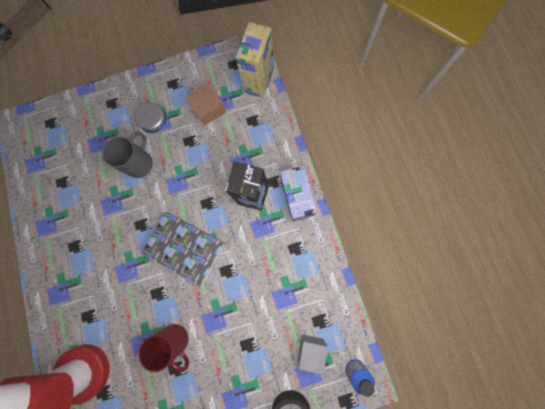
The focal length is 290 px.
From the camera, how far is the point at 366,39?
1702 millimetres

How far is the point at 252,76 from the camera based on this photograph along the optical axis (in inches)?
30.11

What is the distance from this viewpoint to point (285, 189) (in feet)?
2.40

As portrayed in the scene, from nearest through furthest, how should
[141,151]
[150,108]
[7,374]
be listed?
[141,151], [150,108], [7,374]

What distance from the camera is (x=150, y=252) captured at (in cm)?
76.3

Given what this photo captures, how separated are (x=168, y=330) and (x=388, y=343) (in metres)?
1.15

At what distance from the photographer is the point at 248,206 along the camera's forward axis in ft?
2.55

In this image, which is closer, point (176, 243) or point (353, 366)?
point (353, 366)

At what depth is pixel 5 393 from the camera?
51.2cm

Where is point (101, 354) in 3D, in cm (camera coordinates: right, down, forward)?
(-43.6, 38.4, 74.0)

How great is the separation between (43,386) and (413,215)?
5.076 feet

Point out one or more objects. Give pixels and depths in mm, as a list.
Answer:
- book [184,249]: 760 mm
- can [150,117]: 827 mm
- mug [123,153]: 816 mm

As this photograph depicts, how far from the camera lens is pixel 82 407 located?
73.6 cm

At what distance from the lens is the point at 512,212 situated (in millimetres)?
1494

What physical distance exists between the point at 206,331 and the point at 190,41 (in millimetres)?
1684

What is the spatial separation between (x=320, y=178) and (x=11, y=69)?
1998 mm

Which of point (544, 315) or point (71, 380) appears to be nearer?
point (71, 380)

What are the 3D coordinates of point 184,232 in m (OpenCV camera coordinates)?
(-0.232, 0.075, 0.768)
